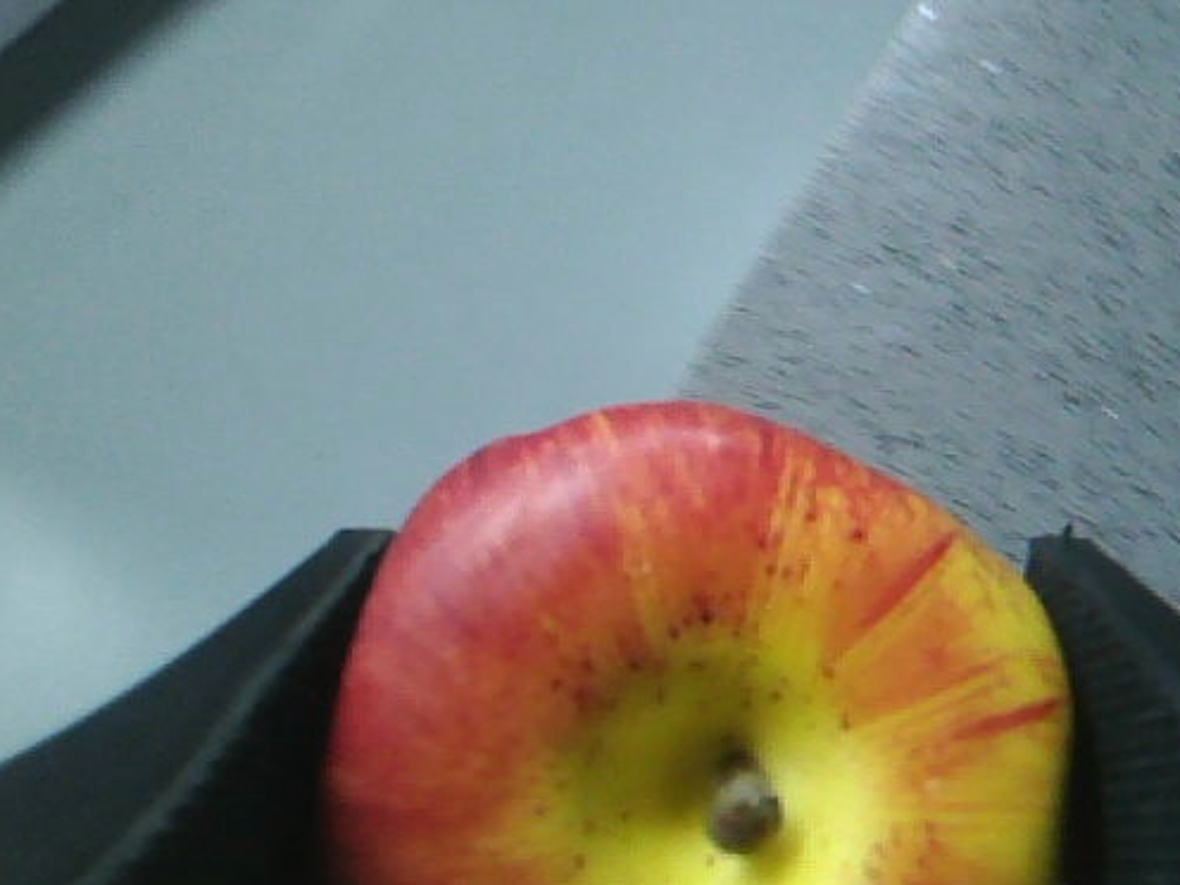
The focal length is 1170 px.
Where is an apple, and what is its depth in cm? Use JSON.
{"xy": [686, 676], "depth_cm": 9.4}
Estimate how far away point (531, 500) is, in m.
0.10
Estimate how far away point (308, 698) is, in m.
0.09
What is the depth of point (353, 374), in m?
1.36
